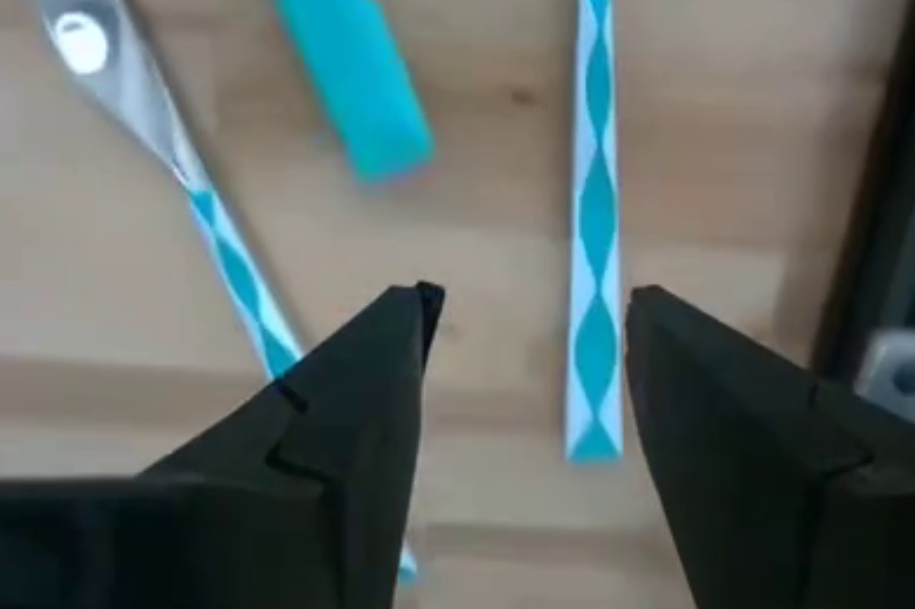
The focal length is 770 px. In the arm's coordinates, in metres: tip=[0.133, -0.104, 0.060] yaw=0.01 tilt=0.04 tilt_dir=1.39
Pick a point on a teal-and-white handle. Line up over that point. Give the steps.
Teal-and-white handle: at (596, 431)
Where the gripper would land: (510, 170)
Gap right in the image ≈ 0.025 m
Gap up in the image ≈ -0.073 m
Image right, in the arm's axes = (cos(yaw), sin(yaw)) = (cos(0.01), sin(0.01)) = (1.000, 0.010)
Image up, in the arm's axes = (-sin(yaw), cos(yaw)) = (-0.010, 1.000)
Move = gap right · image right + gap up · image up = 0.025 · (1.000, 0.010) + (-0.073) · (-0.010, 1.000) = (0.026, -0.073) m
Target = tip + move = (0.133, -0.104) + (0.026, -0.073) = (0.159, -0.177) m
Distance to move = √(0.026² + (-0.073)²) = 0.077 m
Lined up before moving (within 0.02 m)? 0.077 ≥ 0.02, so no
